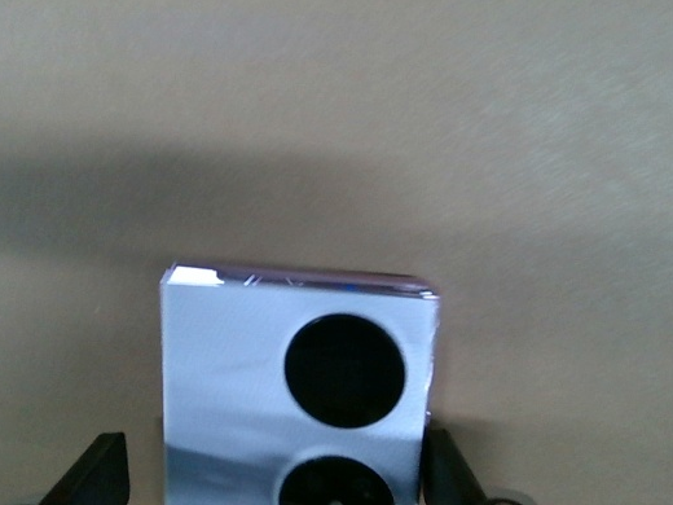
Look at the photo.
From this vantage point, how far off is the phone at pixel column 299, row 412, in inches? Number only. 5.3
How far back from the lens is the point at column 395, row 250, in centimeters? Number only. 14.0
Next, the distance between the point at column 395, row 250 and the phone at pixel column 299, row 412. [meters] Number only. 0.051
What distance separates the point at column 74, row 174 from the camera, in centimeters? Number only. 14.5
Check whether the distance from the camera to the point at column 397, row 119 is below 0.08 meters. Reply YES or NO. NO
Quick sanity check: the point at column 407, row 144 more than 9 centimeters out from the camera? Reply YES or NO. YES
